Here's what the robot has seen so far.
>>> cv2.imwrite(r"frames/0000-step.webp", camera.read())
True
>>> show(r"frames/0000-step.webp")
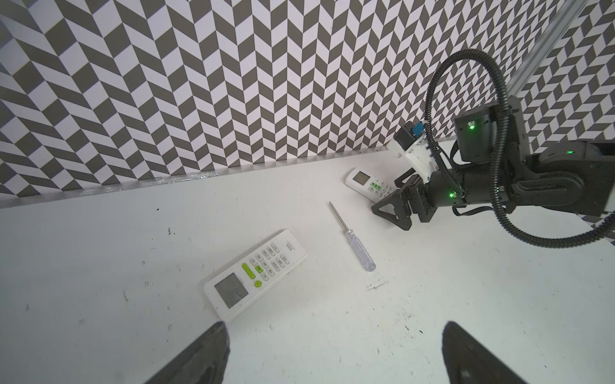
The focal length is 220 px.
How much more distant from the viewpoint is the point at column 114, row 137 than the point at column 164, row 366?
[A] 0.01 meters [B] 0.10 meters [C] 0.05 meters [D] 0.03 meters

B

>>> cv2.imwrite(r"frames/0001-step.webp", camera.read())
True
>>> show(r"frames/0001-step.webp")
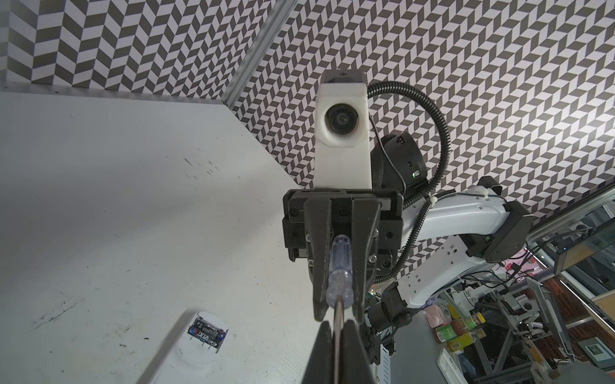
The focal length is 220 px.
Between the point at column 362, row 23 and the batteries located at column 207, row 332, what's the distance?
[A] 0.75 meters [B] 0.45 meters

A

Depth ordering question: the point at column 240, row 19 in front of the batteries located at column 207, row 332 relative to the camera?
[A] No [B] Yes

A

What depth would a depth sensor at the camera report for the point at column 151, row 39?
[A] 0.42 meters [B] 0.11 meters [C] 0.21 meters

A

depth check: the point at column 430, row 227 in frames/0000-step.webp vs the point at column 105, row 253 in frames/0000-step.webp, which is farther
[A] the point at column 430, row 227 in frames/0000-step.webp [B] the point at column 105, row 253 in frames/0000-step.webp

A

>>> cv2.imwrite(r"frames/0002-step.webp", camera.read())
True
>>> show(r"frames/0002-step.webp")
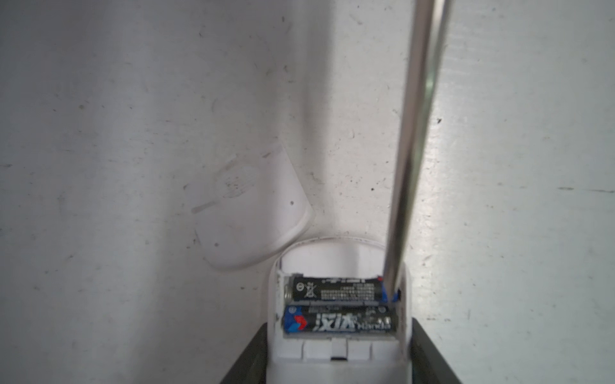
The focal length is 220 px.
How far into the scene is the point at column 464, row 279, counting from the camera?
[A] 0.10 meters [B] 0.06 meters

A

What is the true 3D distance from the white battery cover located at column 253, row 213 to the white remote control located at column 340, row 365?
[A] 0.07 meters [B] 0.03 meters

A

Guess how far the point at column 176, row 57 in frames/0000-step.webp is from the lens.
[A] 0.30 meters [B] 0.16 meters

A

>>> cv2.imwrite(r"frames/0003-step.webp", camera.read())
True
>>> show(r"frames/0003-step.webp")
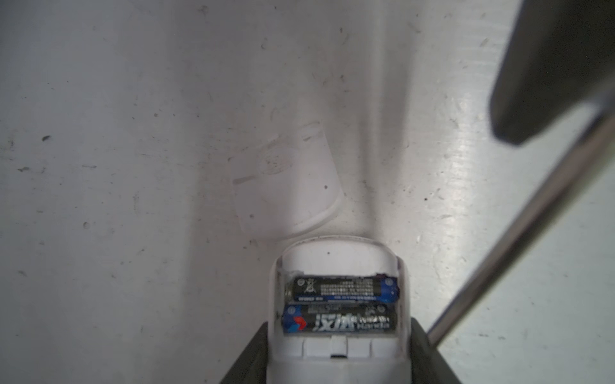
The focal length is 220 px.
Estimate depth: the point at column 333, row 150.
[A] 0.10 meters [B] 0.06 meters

A

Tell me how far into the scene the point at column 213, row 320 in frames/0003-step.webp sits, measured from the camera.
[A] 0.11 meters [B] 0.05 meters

A

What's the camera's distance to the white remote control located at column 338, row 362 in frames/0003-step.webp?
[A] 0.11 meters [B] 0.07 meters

B

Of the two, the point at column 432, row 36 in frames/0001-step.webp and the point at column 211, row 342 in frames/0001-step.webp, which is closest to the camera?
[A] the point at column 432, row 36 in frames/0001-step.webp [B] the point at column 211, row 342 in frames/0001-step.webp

B

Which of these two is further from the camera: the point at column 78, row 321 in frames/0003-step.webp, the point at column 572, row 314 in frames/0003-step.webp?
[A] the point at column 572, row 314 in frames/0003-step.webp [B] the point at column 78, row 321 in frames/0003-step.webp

B

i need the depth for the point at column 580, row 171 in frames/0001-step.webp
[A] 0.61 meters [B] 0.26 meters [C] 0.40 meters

A

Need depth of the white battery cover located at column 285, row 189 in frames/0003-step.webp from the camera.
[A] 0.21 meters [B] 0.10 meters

B

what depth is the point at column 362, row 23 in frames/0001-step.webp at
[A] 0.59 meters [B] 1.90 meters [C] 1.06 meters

A

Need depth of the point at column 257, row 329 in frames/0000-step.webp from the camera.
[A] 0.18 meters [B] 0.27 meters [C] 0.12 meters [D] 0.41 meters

B

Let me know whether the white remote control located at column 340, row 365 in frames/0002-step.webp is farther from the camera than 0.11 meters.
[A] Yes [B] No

B

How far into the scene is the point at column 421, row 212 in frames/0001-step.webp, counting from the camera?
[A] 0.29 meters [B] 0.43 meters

A

